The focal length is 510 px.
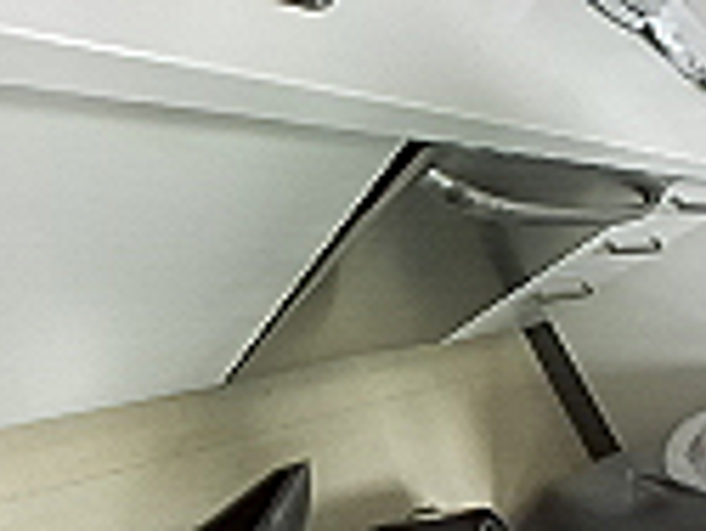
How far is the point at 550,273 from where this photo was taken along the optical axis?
3.935 ft

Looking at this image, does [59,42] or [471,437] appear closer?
[59,42]

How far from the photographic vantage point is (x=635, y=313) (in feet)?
4.818

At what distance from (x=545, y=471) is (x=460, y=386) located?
0.354 m

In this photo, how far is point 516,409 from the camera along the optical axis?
156.7 centimetres

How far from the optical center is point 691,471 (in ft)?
2.813

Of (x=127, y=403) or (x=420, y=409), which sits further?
(x=420, y=409)

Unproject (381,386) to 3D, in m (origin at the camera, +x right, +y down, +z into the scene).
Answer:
(0.077, 0.327, 1.372)

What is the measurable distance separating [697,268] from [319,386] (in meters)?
1.057

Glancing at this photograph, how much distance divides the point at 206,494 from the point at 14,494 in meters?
0.319

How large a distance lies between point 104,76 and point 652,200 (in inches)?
34.07

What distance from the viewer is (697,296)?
4.373 ft

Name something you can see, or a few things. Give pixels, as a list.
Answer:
- dishwasher (505, 234)

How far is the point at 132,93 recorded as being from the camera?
13.70 inches

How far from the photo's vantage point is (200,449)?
1072 mm

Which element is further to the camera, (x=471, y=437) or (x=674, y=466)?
(x=471, y=437)

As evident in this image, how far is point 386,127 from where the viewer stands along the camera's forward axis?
1.563 ft

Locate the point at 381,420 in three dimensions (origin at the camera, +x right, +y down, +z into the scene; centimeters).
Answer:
(7.4, 40.1, 131.5)
